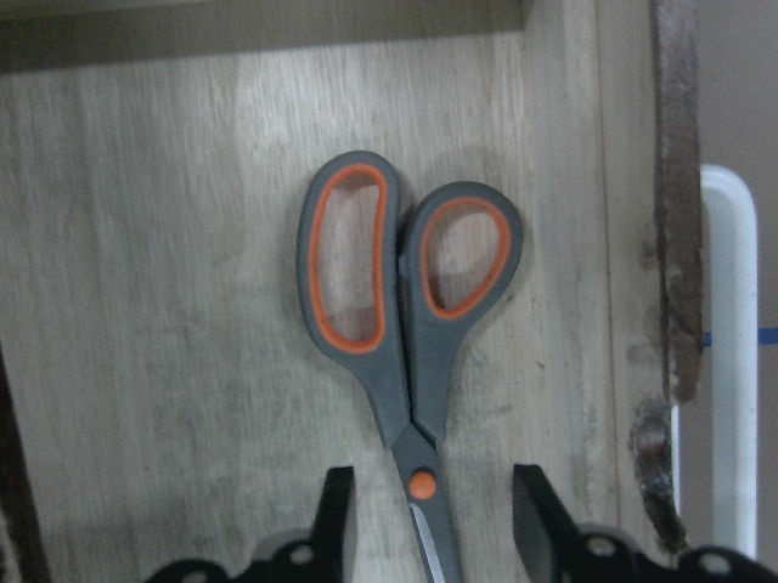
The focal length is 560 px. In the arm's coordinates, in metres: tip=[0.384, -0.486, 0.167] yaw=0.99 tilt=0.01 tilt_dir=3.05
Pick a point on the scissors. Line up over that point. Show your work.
Scissors: pixel (409, 316)
Going straight down, the gripper lands at: (425, 441)
Offset right in the image ≈ -0.005 m
Offset up in the image ≈ 0.047 m
Image right, in the arm's axes = (cos(yaw), sin(yaw)) = (cos(0.99), sin(0.99)) = (0.549, 0.836)
Image up, in the arm's axes = (-sin(yaw), cos(yaw)) = (-0.836, 0.549)
Move = offset right × image right + offset up × image up = -0.005 × (0.549, 0.836) + 0.047 × (-0.836, 0.549) = (-0.042, 0.022) m
New position = tip + move = (0.384, -0.486) + (-0.042, 0.022) = (0.342, -0.464) m
Length of the move = √((-0.042)² + 0.022²) = 0.047 m
Lined up to begin with (within 0.02 m)? 0.047 ≥ 0.02, so no
